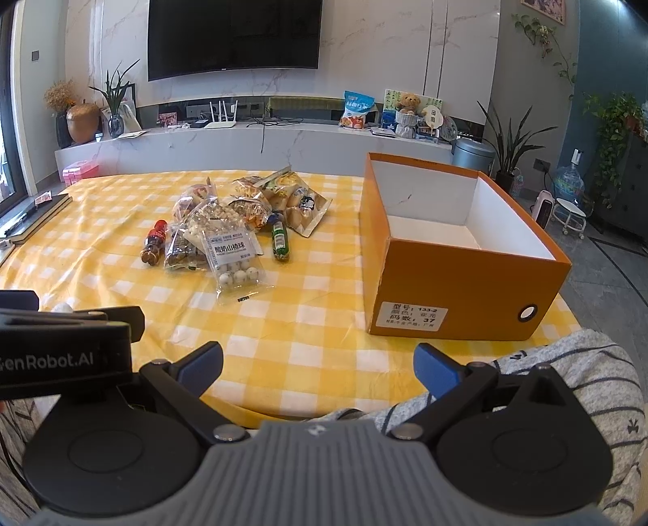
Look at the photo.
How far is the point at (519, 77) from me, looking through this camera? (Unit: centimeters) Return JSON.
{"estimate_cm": 144.9}
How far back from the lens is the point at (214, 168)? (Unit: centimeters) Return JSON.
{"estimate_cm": 181.2}
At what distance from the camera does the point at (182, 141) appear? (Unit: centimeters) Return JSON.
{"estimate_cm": 171.2}
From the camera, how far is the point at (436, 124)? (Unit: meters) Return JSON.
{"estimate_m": 1.674}
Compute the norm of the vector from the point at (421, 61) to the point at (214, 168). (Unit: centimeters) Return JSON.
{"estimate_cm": 152.5}
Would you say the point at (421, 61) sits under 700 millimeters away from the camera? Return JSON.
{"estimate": false}
